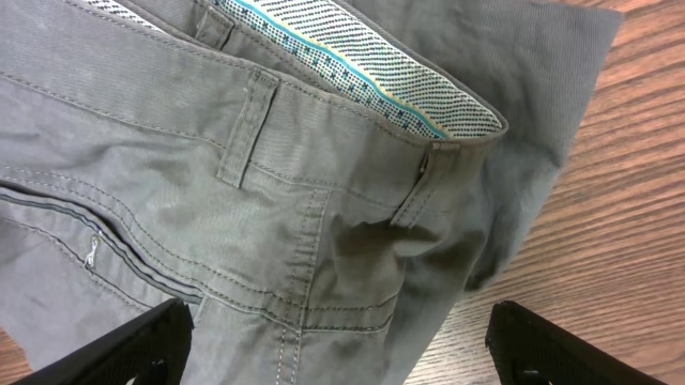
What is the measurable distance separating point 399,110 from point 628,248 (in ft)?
0.423

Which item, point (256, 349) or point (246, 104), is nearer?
point (246, 104)

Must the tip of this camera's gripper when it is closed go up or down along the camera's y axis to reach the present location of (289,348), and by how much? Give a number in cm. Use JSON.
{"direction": "down", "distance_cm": 5.6}

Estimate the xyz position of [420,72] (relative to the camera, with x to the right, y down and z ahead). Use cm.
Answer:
(3.8, -5.6, 16.2)

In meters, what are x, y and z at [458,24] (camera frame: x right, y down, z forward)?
(0.054, -0.076, 0.157)

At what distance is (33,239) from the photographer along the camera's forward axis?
22.2cm

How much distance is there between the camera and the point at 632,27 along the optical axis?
148mm

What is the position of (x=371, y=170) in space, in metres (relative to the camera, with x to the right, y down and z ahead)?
(0.016, -0.010, 0.174)

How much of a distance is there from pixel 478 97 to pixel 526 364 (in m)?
0.120

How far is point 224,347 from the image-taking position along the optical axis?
204 mm

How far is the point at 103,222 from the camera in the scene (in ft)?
0.686

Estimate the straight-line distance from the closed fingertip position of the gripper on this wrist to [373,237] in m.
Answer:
0.090

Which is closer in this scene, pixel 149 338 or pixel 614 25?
pixel 149 338

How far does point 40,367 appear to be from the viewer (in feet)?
0.780

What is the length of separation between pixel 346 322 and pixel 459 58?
5.81 inches

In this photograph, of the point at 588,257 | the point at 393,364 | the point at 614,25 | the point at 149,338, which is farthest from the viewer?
the point at 393,364

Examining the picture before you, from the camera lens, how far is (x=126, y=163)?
0.197 metres

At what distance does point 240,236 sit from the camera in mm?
192

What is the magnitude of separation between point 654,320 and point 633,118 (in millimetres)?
101

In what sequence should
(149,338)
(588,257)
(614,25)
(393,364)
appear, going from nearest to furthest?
1. (149,338)
2. (614,25)
3. (588,257)
4. (393,364)

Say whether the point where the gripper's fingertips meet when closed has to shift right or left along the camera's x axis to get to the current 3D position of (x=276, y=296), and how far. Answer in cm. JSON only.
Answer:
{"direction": "left", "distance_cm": 3.5}

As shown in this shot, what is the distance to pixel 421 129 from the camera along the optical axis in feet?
0.550

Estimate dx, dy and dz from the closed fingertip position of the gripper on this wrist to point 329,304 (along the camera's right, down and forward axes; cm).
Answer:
(-0.5, 2.8, 9.7)

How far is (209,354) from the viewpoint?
20.6 cm

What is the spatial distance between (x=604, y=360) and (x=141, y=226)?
0.217 m

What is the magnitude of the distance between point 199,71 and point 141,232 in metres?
0.101
